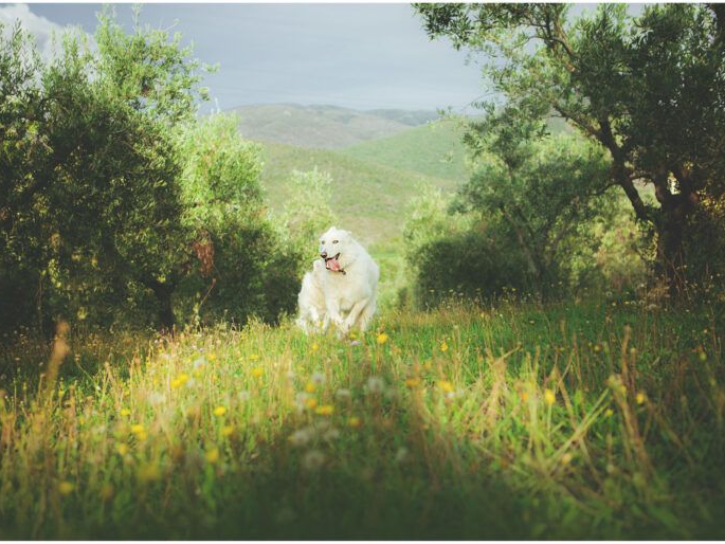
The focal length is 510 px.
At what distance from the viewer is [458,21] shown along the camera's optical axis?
12.3 metres

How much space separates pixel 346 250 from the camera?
8928mm

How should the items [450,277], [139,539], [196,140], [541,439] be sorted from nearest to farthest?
[139,539] < [541,439] < [196,140] < [450,277]

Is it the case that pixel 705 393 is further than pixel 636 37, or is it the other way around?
pixel 636 37

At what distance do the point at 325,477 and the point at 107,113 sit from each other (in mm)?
8887

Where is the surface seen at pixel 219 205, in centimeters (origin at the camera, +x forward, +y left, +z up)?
(1796, 505, 233)

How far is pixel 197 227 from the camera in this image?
16.1 meters

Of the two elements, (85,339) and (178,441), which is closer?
(178,441)

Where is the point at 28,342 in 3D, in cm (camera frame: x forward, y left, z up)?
(937, 618, -130)

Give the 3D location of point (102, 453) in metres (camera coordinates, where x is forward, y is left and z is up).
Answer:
(3.88, 1.99, -1.39)

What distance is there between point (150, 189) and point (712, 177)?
36.2 ft

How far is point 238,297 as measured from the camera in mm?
20146

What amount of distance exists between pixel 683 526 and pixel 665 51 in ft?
32.1

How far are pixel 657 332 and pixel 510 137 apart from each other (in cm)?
907

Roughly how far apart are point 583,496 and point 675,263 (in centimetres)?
863

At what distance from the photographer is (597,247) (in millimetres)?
32393

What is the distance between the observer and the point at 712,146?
29.2 feet

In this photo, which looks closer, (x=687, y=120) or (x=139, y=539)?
(x=139, y=539)

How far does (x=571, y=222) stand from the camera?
21986 mm

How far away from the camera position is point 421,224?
135 feet

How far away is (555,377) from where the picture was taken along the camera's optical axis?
4642 millimetres

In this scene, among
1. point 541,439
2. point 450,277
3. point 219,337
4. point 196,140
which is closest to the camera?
point 541,439

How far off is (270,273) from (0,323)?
10471 millimetres
